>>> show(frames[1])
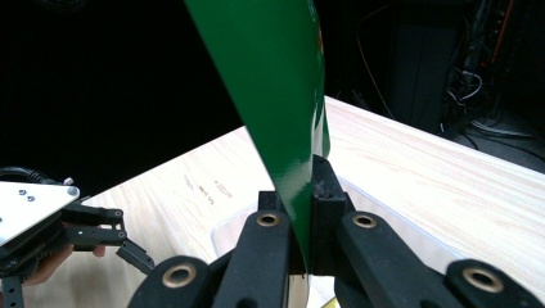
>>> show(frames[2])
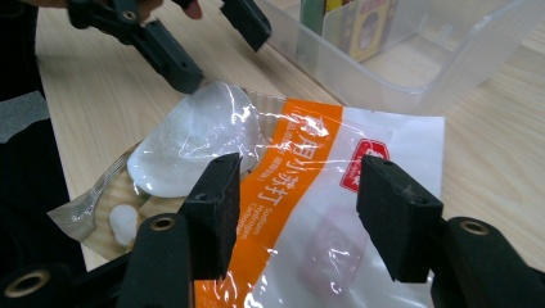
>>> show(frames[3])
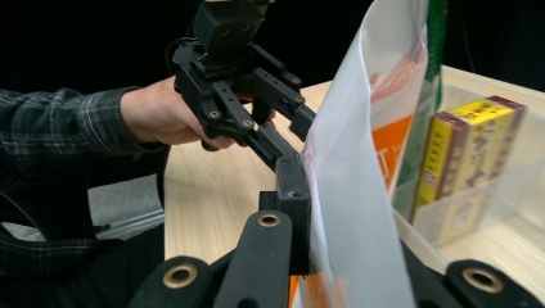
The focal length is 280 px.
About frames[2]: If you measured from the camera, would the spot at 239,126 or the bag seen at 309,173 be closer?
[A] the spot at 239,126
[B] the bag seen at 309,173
[B]
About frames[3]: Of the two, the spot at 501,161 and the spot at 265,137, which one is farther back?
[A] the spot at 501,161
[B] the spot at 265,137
[A]
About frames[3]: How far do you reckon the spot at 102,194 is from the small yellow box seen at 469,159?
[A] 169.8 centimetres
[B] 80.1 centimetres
[A]
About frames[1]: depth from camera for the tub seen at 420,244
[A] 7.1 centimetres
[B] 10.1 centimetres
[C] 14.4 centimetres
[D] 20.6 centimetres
[D]
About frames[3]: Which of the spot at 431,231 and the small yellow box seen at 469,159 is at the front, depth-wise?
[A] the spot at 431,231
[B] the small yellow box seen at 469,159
[B]
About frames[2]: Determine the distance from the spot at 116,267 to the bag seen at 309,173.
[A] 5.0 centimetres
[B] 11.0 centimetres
[B]
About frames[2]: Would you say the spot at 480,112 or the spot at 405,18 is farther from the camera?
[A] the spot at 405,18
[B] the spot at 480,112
[A]
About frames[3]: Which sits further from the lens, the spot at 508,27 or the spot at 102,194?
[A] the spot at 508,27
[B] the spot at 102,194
[B]
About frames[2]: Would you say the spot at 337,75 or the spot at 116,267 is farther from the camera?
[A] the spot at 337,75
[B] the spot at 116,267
[A]
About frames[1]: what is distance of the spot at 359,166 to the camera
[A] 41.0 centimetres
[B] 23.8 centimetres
[A]
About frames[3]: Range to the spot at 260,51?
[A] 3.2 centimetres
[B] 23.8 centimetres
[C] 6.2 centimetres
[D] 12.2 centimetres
[B]
